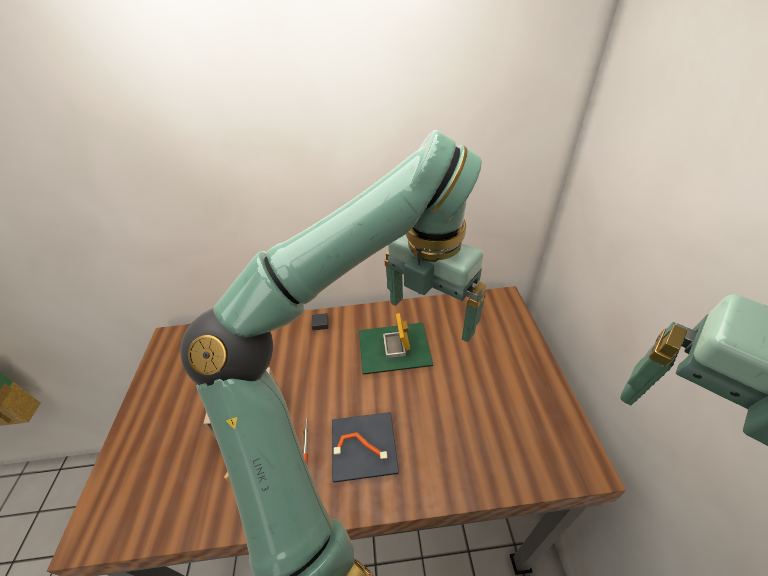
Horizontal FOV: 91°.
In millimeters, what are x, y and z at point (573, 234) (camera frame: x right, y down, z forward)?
(539, -152, 1069)

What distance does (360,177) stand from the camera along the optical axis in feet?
3.291

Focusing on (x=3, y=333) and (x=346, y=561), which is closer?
(x=346, y=561)

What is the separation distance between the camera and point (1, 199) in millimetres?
940

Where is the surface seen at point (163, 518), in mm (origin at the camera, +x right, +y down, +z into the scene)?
(-475, 496, 809)

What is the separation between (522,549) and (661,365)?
4.422ft

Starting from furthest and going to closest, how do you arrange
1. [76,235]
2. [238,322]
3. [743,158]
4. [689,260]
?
[76,235] > [689,260] > [743,158] > [238,322]

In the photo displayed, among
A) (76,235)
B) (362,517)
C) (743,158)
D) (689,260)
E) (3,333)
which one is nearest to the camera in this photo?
(743,158)

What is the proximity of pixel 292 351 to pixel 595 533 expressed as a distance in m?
1.066

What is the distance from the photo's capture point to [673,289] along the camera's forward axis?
0.740m

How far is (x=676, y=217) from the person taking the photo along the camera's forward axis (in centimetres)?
71.3

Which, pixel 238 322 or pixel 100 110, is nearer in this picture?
pixel 238 322

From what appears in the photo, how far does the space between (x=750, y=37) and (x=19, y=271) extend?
170.7 cm

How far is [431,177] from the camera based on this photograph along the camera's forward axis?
0.357 meters

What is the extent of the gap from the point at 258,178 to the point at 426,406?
2.402 ft

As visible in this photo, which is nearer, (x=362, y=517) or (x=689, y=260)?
(x=689, y=260)

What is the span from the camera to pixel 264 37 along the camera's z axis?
0.773 meters

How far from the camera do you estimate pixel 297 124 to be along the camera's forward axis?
2.937 ft

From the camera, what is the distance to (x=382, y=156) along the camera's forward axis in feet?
3.184

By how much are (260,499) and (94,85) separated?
91.5 centimetres

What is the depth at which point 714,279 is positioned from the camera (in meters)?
0.650

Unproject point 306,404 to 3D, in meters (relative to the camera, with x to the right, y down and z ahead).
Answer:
(-0.204, 0.307, 0.990)

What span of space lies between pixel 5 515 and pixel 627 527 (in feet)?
7.852
